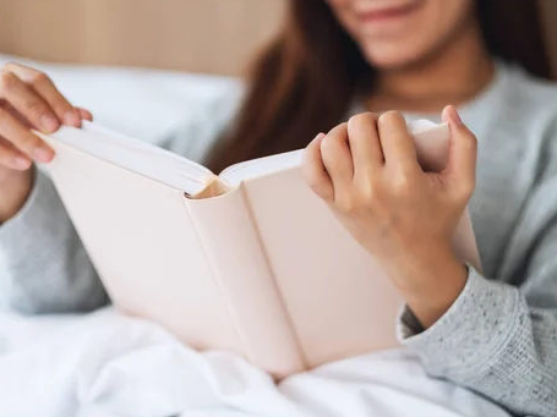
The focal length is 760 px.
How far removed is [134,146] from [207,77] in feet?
2.02

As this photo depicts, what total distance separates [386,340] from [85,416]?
251 mm

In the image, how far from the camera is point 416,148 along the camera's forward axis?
50 cm

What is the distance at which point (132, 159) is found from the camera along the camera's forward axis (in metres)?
0.54

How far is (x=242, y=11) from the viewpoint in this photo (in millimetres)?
1148

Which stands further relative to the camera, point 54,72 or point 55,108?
point 54,72

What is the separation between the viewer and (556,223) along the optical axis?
699 millimetres

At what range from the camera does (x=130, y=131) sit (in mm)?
1013

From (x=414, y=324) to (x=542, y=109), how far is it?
0.33 m

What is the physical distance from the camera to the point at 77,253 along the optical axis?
0.78 metres

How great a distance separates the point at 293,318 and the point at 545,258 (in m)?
0.24

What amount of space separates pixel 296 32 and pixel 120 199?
0.42 meters

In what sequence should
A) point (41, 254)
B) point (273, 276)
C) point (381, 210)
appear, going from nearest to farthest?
1. point (381, 210)
2. point (273, 276)
3. point (41, 254)

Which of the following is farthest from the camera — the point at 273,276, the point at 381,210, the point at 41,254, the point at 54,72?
the point at 54,72

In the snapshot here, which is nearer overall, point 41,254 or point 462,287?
point 462,287

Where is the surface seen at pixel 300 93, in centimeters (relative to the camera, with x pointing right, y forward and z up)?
(3, 91, 14)

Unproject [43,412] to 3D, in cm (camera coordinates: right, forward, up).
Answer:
(-19, 61, -16)

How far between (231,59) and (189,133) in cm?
29

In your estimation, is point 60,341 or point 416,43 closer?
point 60,341

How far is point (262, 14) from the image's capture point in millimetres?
1140

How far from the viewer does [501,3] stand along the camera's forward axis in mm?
900

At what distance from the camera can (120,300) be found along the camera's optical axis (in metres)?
0.71

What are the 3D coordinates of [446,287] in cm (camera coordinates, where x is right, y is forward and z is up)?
(12, 54, -6)
